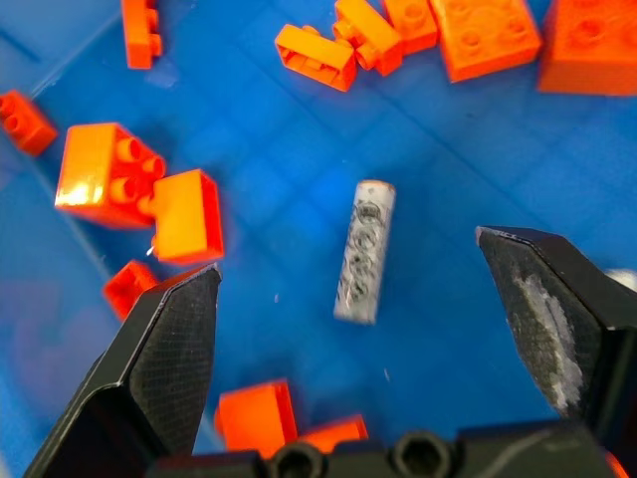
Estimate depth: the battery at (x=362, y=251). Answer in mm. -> Somewhere near 130 mm.
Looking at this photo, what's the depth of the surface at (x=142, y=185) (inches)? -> 5.5 in.
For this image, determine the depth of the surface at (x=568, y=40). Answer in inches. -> Its depth is about 4.9 in.
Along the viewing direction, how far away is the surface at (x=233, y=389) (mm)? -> 134 mm, roughly.
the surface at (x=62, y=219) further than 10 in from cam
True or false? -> false
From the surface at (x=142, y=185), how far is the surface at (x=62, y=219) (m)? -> I'd say 0.046 m.
